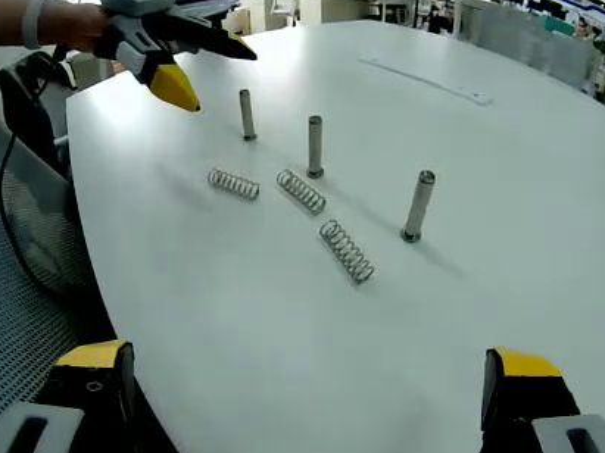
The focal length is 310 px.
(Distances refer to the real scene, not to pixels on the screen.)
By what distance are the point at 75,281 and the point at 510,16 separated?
1357 millimetres

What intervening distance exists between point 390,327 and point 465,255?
0.299ft

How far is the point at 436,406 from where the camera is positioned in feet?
0.47

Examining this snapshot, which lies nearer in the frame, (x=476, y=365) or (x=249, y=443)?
(x=249, y=443)

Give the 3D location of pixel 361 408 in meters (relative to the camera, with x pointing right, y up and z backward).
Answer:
(0.032, -0.100, -0.149)

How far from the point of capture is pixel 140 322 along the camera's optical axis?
0.18 meters

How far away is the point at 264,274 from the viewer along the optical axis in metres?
0.22

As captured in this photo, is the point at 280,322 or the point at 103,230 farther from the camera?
the point at 103,230

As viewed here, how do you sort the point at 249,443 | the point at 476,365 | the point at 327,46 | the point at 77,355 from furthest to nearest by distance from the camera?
the point at 327,46 → the point at 476,365 → the point at 249,443 → the point at 77,355

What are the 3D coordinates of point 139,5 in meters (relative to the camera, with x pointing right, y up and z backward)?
(-0.149, 0.197, -0.200)

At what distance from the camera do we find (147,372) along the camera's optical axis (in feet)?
0.52

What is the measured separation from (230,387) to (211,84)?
49.8 centimetres

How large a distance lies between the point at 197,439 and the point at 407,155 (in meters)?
0.32

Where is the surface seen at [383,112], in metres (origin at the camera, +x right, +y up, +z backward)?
(0.112, 0.155, -0.399)

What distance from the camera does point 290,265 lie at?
221 mm

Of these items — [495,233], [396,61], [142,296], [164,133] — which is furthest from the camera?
[396,61]

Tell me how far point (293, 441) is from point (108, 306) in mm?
156

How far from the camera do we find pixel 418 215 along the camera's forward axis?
0.22m

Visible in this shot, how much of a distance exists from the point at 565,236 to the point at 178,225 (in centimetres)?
36.4

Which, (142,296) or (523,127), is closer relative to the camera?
(142,296)

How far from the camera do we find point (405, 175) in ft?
0.96

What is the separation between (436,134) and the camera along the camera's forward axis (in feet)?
1.17

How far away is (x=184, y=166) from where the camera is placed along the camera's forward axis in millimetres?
312
